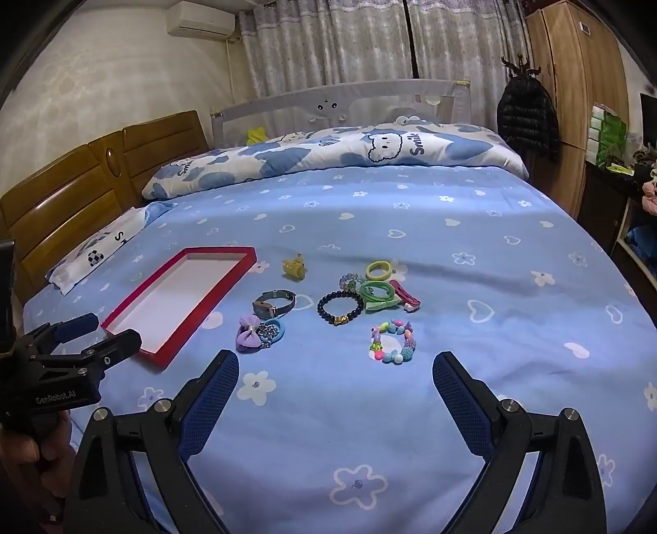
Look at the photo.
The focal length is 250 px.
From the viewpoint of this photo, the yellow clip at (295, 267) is 16.3 inches away.
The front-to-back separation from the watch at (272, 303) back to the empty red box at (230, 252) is 5.1 inches.
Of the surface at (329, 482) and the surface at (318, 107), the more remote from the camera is the surface at (318, 107).
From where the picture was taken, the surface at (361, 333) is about 11.8 inches away.
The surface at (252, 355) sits 11.4 inches from the camera.
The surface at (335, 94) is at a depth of 53.0 inches.
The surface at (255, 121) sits 62.0 inches from the camera.
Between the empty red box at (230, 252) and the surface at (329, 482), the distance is 18.3 inches.
